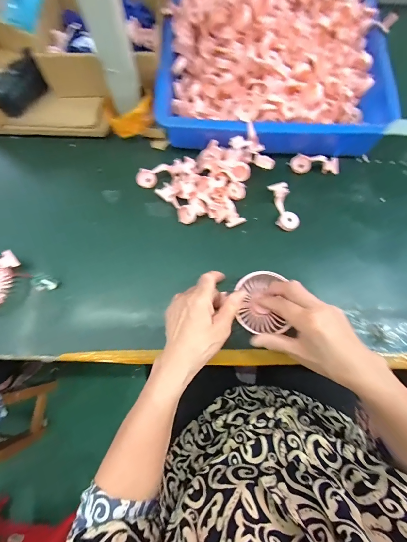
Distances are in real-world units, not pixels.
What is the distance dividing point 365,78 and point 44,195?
0.61m

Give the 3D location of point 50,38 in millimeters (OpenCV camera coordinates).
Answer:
(-265, -403, 452)

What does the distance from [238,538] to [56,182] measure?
59.1 centimetres

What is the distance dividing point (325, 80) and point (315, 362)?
1.368 feet

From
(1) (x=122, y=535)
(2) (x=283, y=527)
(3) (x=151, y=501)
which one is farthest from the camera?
(3) (x=151, y=501)

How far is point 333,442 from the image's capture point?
341 mm

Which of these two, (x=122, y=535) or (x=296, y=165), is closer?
(x=122, y=535)

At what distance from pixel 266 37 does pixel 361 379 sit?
47.8 centimetres

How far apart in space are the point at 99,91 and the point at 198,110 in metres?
0.17

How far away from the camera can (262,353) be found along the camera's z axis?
362 mm

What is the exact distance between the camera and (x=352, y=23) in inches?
16.26

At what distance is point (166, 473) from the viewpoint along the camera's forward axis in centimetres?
42.2

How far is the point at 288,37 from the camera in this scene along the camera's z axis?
395 mm

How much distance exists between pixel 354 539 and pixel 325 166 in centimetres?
45.5

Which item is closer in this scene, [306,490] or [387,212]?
[306,490]

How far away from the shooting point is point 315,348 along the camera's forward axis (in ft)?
0.98

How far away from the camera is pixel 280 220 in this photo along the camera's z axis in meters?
0.41

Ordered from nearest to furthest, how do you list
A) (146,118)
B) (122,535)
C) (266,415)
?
(122,535), (266,415), (146,118)

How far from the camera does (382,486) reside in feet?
0.89

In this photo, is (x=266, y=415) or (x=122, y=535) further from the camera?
(x=266, y=415)

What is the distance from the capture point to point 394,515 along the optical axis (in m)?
0.23

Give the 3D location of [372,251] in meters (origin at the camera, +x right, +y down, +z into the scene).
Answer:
(0.287, -0.032, 0.444)

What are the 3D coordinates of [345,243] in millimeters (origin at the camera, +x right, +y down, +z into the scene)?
(261, -50, 479)
